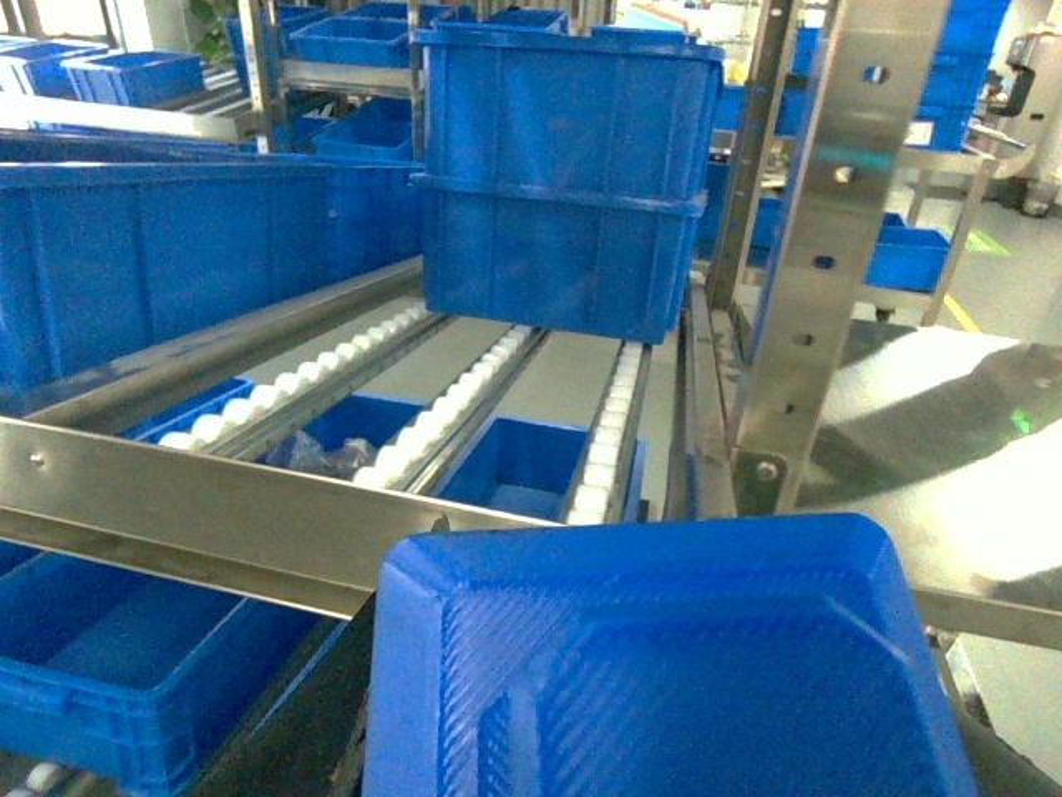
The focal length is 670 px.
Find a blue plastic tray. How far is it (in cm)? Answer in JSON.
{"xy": [561, 681], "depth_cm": 6.5}
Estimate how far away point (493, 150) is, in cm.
78.2
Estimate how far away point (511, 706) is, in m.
0.065
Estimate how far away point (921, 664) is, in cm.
6.3
